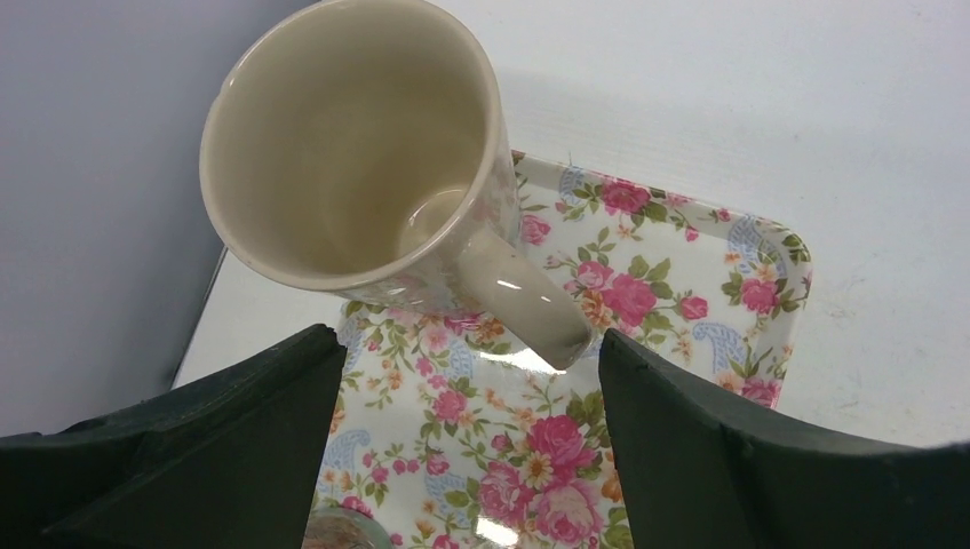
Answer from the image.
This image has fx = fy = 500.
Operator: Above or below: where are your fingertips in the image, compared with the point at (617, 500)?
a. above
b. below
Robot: a
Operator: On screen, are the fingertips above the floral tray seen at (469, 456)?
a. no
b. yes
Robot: b
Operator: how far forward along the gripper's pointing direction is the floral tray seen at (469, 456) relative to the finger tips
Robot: 0.8 cm
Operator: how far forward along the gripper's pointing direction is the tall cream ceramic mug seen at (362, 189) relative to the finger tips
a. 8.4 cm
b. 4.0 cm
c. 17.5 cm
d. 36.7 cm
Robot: a
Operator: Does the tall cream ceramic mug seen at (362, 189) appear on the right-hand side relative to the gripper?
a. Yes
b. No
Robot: b
